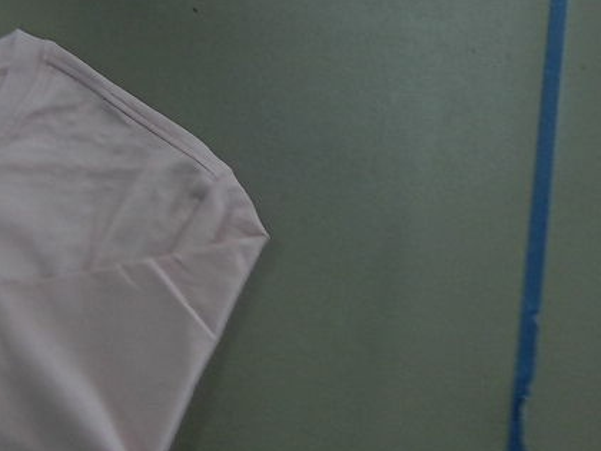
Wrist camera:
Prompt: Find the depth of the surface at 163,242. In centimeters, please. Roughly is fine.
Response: Roughly 36 centimetres.

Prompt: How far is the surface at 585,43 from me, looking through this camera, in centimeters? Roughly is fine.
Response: Roughly 40 centimetres.

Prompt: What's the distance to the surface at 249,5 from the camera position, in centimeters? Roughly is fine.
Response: Roughly 39 centimetres.

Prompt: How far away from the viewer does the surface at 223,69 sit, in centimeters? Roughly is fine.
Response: Roughly 38 centimetres.

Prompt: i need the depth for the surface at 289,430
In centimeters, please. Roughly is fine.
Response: Roughly 35 centimetres.

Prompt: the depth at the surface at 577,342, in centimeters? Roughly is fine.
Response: Roughly 36 centimetres.

